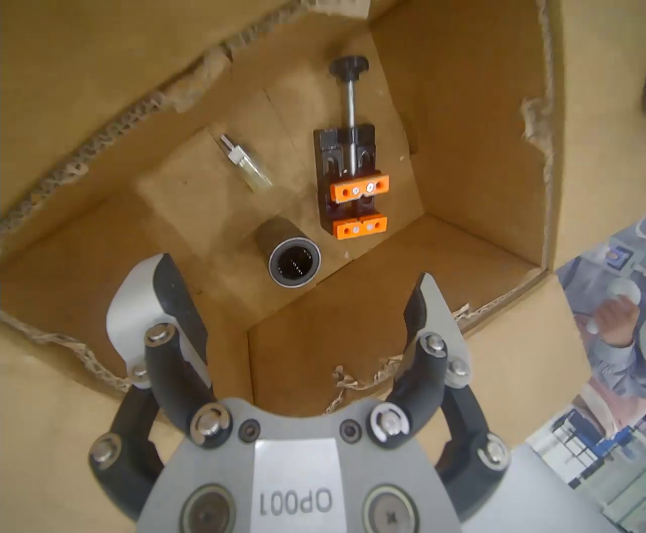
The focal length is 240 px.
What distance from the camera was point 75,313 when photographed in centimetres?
12.9

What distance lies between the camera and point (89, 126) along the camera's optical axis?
2.90 inches

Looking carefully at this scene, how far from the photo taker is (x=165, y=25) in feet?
0.203

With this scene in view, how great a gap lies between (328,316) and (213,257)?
14.8cm

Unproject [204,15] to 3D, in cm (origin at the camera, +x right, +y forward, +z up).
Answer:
(-3.0, 6.5, 7.2)

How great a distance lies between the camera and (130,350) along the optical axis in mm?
78

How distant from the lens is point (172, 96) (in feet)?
0.271

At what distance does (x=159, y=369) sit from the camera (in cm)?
7.2

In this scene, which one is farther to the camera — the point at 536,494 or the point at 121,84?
the point at 536,494

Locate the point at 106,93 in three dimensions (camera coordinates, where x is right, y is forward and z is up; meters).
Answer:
(-0.061, 0.068, 0.052)

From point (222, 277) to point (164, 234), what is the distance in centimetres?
7.7

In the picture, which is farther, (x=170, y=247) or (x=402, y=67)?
(x=170, y=247)

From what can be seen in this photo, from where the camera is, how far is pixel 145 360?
2.95 inches

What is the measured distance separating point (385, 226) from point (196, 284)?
0.734 ft

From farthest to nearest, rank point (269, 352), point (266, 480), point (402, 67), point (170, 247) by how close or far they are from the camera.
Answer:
point (269, 352) > point (170, 247) > point (402, 67) > point (266, 480)

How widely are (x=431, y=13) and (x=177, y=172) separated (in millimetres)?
237

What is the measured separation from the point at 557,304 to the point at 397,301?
0.435 feet

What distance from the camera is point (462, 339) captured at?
0.089 meters

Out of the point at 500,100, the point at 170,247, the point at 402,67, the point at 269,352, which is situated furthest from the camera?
the point at 269,352

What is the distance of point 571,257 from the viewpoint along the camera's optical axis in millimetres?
186

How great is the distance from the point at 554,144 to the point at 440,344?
0.516 feet

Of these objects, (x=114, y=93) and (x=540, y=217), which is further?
(x=540, y=217)

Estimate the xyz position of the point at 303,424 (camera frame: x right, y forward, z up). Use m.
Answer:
(-0.001, 0.061, -0.042)
